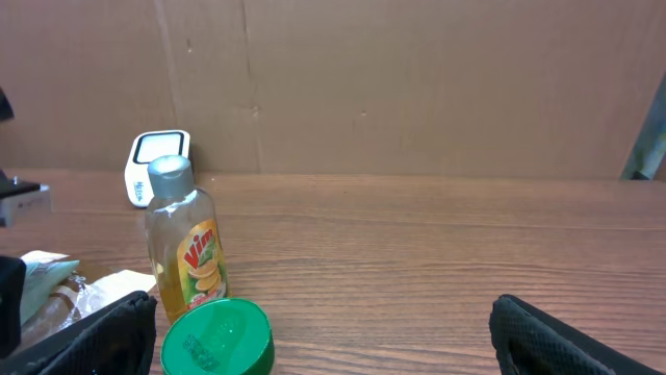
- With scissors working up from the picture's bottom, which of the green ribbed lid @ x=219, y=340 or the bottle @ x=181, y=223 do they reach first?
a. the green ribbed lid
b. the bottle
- a
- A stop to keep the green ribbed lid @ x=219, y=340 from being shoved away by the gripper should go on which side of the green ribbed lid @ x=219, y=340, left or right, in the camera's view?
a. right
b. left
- b
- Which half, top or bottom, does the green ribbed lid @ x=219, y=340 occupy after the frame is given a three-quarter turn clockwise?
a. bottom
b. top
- a
